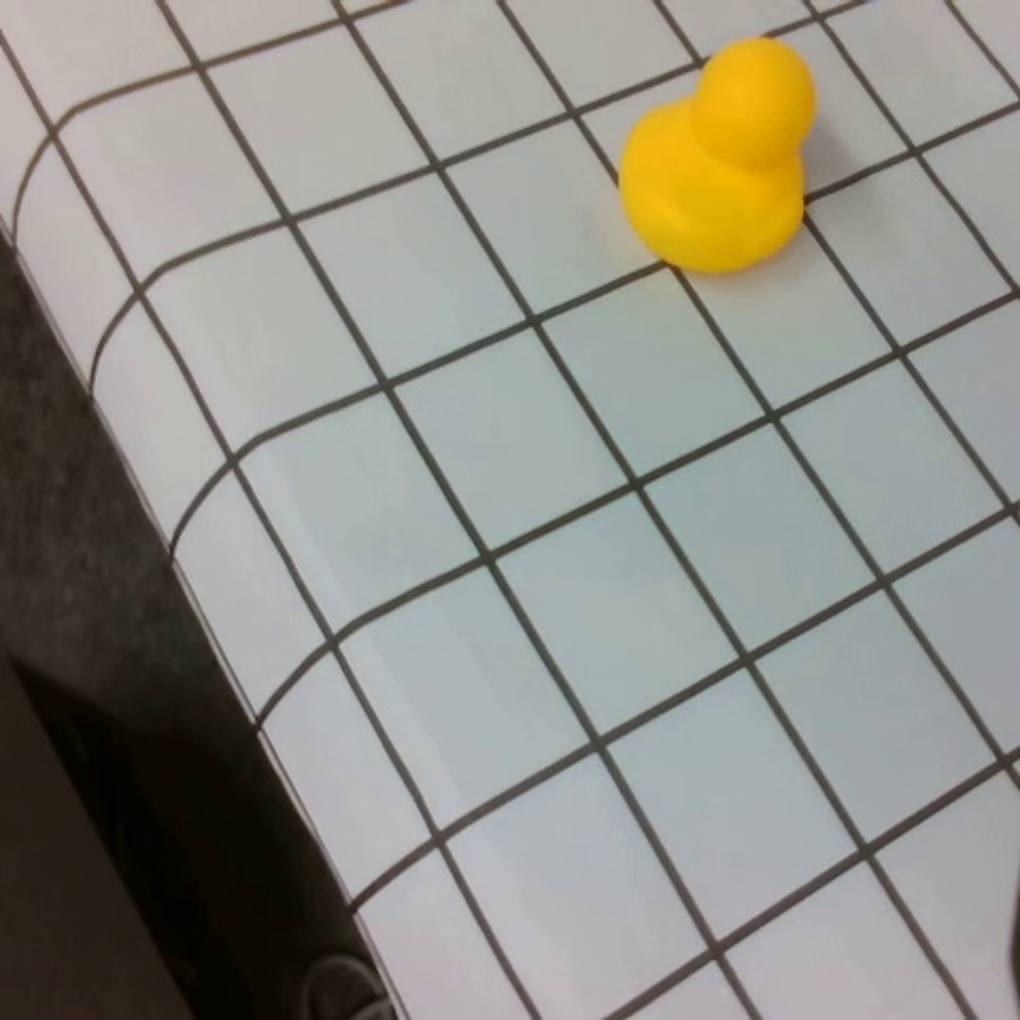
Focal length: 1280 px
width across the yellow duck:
4.5 cm
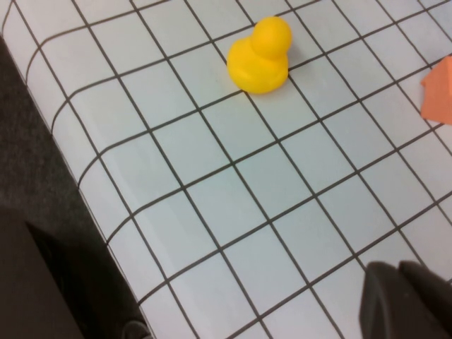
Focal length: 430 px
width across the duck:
4.4 cm
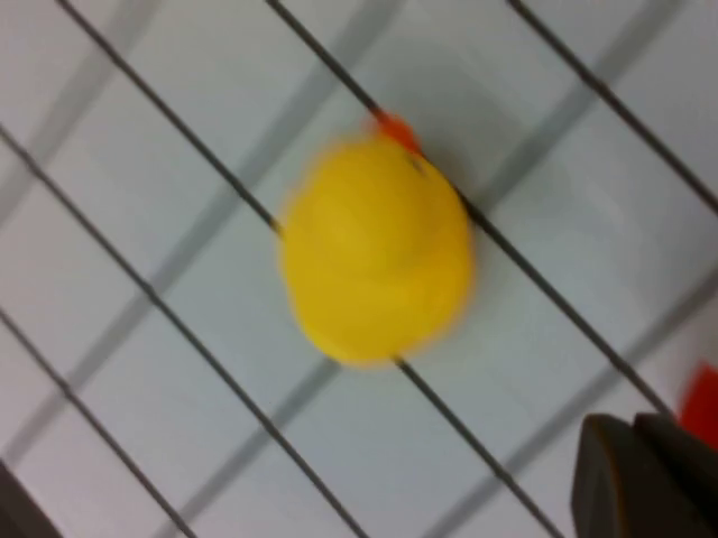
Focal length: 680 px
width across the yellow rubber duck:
4.8 cm
